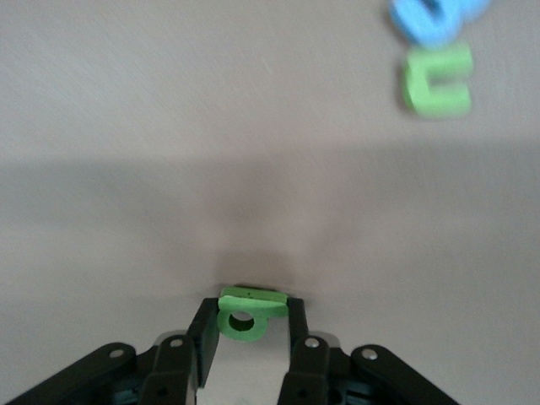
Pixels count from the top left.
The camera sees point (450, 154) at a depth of 141 mm.
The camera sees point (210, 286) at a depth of 161 mm.
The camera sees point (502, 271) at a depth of 152 mm.
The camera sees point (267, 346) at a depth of 167 mm.
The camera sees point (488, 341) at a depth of 161 mm.
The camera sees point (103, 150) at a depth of 148 mm.
